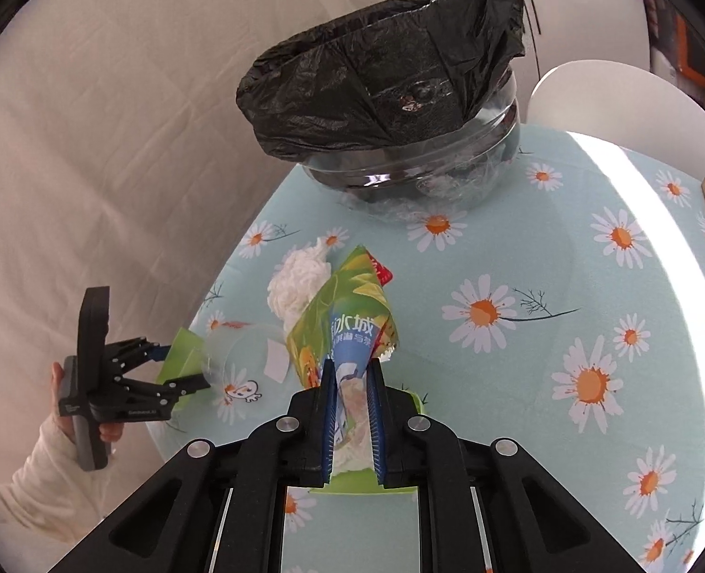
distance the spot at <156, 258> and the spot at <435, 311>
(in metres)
approx. 0.525 m
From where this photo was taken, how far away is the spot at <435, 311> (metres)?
approx. 0.226 m
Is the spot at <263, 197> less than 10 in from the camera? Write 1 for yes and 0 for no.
0
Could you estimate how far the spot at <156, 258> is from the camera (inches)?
approx. 18.8 in
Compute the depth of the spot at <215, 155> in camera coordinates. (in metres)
approx. 0.513 m
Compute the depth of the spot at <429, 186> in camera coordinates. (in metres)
approx. 0.212 m
